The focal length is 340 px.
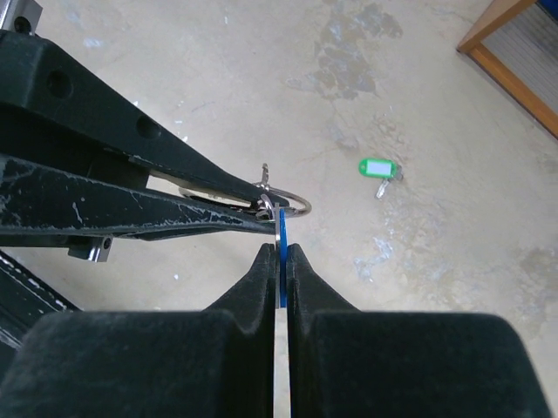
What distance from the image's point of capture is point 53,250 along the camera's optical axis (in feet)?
1.283

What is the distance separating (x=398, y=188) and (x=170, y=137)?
361 millimetres

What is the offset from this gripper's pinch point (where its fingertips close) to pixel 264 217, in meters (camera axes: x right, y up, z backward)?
(-0.009, 0.014, -0.015)

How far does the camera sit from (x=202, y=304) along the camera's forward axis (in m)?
0.409

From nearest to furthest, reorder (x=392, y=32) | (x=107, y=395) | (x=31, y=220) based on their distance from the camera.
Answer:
(x=107, y=395), (x=31, y=220), (x=392, y=32)

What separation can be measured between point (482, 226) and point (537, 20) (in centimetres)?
29.9

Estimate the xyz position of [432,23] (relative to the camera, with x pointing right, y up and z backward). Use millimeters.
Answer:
(198, 255, -452)

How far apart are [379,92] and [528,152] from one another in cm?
22.4

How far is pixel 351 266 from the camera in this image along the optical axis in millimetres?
430

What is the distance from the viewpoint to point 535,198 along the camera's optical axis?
0.461 m

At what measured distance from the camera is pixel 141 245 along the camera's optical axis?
15.82 inches

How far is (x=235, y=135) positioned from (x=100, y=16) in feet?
0.699

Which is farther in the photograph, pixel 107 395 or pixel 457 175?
pixel 457 175

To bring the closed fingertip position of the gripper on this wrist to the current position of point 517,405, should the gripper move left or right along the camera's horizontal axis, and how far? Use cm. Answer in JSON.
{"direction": "right", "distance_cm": 2.1}

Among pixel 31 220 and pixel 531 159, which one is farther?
pixel 531 159

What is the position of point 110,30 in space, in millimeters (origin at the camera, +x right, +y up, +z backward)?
(-209, 220, -405)

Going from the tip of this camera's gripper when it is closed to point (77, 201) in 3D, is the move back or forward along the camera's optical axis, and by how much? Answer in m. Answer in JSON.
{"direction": "back", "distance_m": 0.040}

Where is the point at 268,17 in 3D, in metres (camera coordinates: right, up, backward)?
(-0.020, 0.246, -0.427)

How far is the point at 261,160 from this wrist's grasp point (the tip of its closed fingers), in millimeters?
284

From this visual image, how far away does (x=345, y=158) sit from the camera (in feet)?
1.420

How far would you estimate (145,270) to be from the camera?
1.319 ft

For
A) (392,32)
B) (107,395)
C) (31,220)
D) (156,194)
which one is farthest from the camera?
(392,32)

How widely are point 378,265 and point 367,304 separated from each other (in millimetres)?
51

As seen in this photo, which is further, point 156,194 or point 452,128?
point 452,128

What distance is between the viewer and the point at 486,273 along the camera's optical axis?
1.475ft

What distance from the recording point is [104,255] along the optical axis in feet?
0.568

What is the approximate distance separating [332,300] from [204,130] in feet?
1.208
